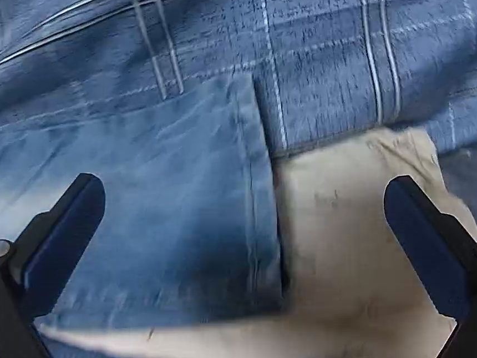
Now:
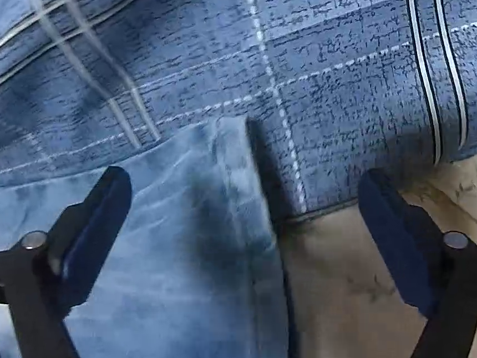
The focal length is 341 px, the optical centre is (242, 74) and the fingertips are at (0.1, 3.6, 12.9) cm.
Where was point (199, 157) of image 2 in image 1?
[216, 98]
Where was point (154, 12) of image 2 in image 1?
out of view
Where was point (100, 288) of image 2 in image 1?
[118, 207]
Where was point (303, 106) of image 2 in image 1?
[289, 72]
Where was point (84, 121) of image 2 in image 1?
[129, 71]
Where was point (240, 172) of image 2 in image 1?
[247, 107]
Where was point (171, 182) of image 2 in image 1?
[192, 118]
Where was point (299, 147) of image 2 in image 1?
[284, 102]
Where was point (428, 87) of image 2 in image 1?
[373, 67]
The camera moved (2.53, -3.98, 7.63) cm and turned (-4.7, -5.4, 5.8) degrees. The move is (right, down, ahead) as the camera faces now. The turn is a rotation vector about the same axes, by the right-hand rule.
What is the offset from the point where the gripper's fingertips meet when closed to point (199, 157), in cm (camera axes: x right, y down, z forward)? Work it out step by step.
In image 1: (216, 98)
Lens distortion: small
Without the rotation = (216, 98) rotated by (4.7, 5.4, -5.8) degrees = (249, 71)
Disparity in y = 71 − 157 = -86 px
Pixels from centre = 71 − 74 = -3 px
Depth = (focal length × move down − pixels from centre × move ahead) ÷ disparity = (341 × (-3.98) − (-3) × 7.63) ÷ (-86) = (-1357.18 − (-22.89)) ÷ (-86) = -1334.29 ÷ (-86) = 15.5 cm
Right of the camera = (x − centre x) × depth ÷ focal length = (199 − 242) × 15.5 ÷ 341 = -2.0 cm
Down from the camera = (y − centre y) × depth ÷ focal length = (157 − 74) × 15.5 ÷ 341 = 3.8 cm
Offset = (right, down, depth) − fingertips = (-2.0, 3.8, 15.5) − (0.1, 3.6, 12.9) = (-2.1, 0.2, 2.6) cm
Is that point where the fingertips would close? no
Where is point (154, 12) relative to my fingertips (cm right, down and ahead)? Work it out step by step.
In image 1: out of view, so can't triangulate
Depth ≈ 14.0 cm
Right of the camera = (x − centre x) × depth ÷ focal length = (154 − 242) × 14.0 ÷ 341 = -3.6 cm
Down from the camera = (y − centre y) × depth ÷ focal length = (12 − 74) × 14.0 ÷ 341 = -2.5 cm
Offset = (right, down, depth) − fingertips = (-3.6, -2.5, 14.0) − (0.1, 3.6, 12.9) = (-3.7, -6.1, 1.1) cm
Is that point where the fingertips would close? no
